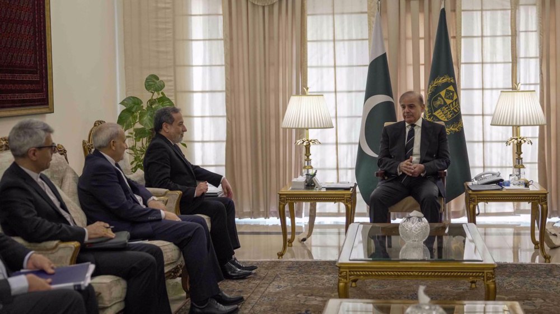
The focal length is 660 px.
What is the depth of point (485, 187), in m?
5.871
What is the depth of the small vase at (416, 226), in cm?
425.8
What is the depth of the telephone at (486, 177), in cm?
609.0
